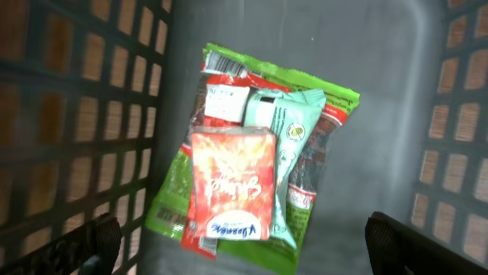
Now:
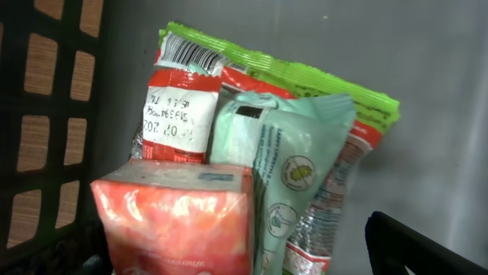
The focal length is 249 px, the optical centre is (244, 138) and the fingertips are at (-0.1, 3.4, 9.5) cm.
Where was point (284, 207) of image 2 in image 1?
[288, 151]
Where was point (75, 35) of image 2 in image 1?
[153, 55]
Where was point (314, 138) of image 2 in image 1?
[304, 113]
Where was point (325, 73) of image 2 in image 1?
[312, 76]
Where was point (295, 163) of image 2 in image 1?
[294, 126]
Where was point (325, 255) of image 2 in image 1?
[312, 191]
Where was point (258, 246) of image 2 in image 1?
[276, 169]
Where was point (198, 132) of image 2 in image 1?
[238, 110]
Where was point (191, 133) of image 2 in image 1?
[234, 110]
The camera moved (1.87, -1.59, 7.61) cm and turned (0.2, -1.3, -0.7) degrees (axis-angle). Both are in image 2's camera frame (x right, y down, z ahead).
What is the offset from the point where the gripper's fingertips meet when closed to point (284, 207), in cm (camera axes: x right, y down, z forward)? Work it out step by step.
In image 1: (288, 151)
Lens distortion: small
Corrected for the turn = (288, 151) rotated by (-0.2, 1.3, 0.7) degrees = (294, 153)
Disparity in y = 153 - 207 = -54 px
Pixels from centre = 153 - 138 = 15 px
Depth = (focal length * move down - pixels from centre * move ahead) / disparity = (249 * (-1.59) - 15 * 7.61) / (-54) = (-395.91 - 114.15) / (-54) = -510.06 / (-54) = 9.4 cm
Right of the camera = (x - centre x) * depth / focal length = (284 - 244) * 9.4 / 249 = 1.5 cm
Down from the camera = (y - centre y) * depth / focal length = (207 - 138) * 9.4 / 249 = 2.6 cm
Offset = (right, down, depth) - fingertips = (1.5, 2.6, 9.4) - (-0.1, 3.4, 9.5) = (1.6, -0.8, -0.1) cm
If I closed now, would that point be between the fingertips? yes
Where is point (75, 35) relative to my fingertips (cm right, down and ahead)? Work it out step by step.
In image 1: (153, 55)
Lens distortion: small
Corrected for the turn = (153, 55) rotated by (-0.2, 1.3, 0.7) degrees = (160, 56)
Disparity in x = 160 - 75 = 85 px
Pixels from centre = 160 - 244 = -84 px
Depth = (focal length * move right - pixels from centre * move ahead) / disparity = (249 * 1.87 - (-84) * 7.61) / 85 = (465.63 - (-639.24)) / 85 = 1104.87 / 85 = 13.0 cm
Right of the camera ~ -9.0 cm
Down from the camera ~ -5.4 cm
Offset = (right, down, depth) - fingertips = (-9.0, -5.4, 13.0) - (-0.1, 3.4, 9.5) = (-8.9, -8.8, 3.5) cm
If I closed now, would that point be between the fingertips? no
